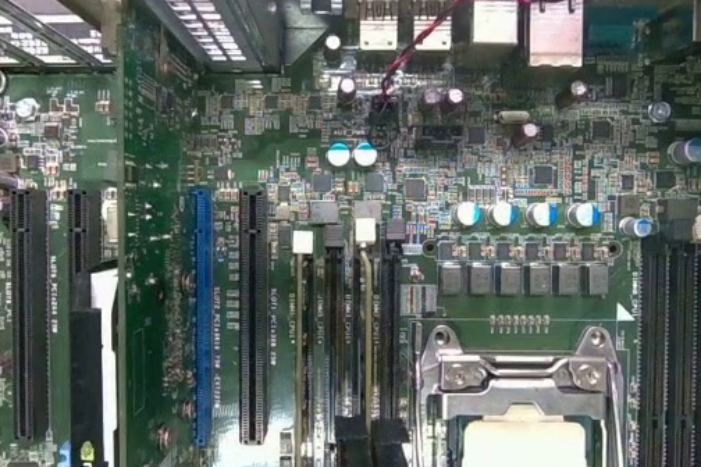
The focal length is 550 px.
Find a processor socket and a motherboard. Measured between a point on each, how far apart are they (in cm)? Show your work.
Processor socket: pixel (525, 445), depth ≈ 19.3 cm
Motherboard: pixel (168, 99), depth ≈ 15.7 cm
Offset in the image plane ≈ 16.1 cm
Depth offset = 19.3 − 15.7 = 3.6 cm
Straight-line distance = √(offset in the image plane² + depth offset²) = √(16.1² + 3.6²) = 16.5 cm
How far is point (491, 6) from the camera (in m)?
0.170
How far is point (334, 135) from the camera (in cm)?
19.9
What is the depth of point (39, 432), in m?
0.198
